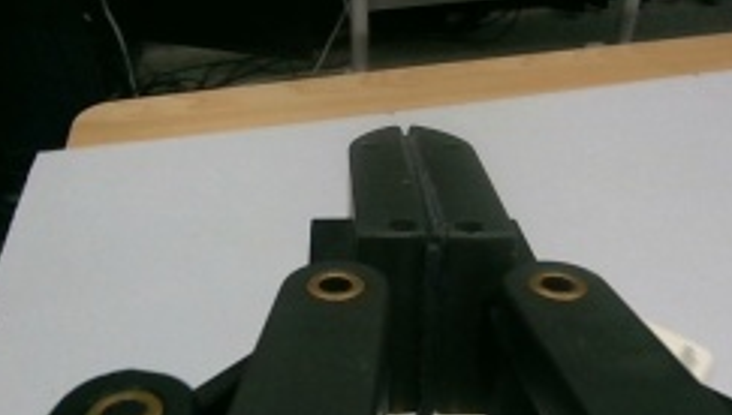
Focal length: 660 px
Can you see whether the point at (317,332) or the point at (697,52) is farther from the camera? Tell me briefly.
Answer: The point at (697,52).
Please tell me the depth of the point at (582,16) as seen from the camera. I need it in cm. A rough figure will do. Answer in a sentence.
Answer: It's roughly 228 cm from the lens.
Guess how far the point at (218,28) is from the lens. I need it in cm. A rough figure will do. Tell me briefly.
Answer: 199 cm or so.
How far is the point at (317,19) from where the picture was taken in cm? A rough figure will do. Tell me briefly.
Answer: Roughly 202 cm.
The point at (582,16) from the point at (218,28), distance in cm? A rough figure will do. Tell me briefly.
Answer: Close to 124 cm.
